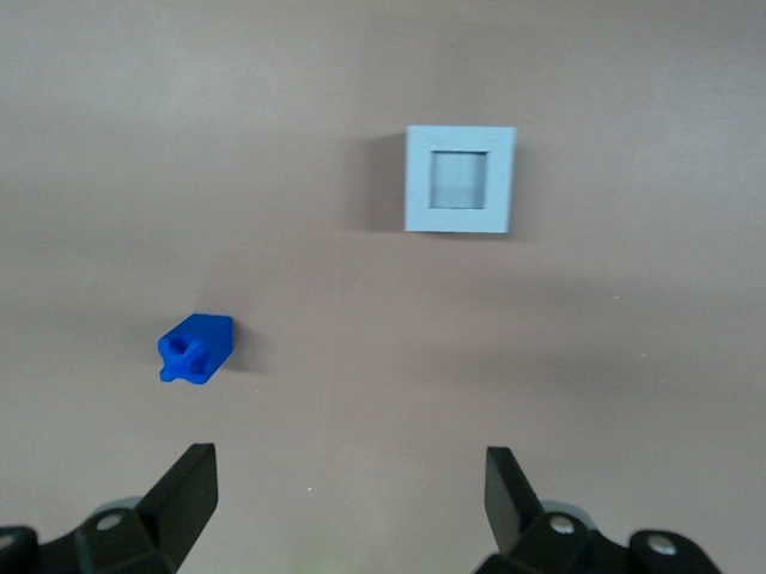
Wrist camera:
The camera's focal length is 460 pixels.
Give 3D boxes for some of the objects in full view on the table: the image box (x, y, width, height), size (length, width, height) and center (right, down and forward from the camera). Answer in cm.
1. blue plastic block: [158, 313, 75, 72]; [4.9, 4.8, 8.9]; [-19.0, 6.0, 48.0] cm

